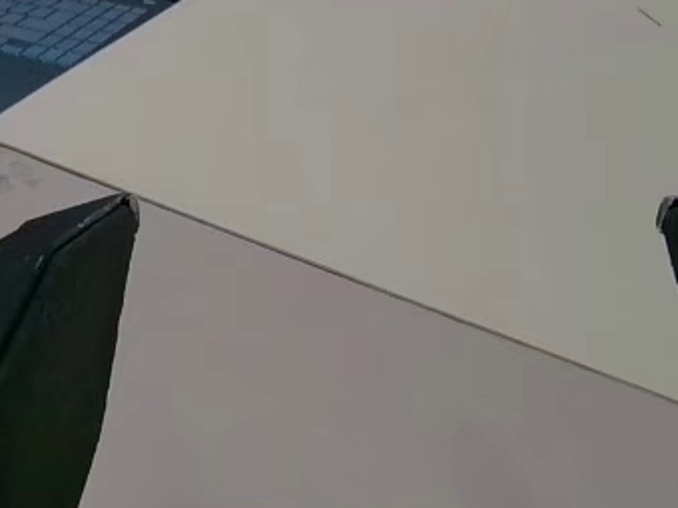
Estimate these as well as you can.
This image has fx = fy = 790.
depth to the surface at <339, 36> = 41.2 centimetres.
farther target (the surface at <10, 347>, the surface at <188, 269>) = The surface at <188, 269>.
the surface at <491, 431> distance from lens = 22.2 centimetres.
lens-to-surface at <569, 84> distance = 38.2 centimetres.
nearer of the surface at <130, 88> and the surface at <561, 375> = The surface at <561, 375>.
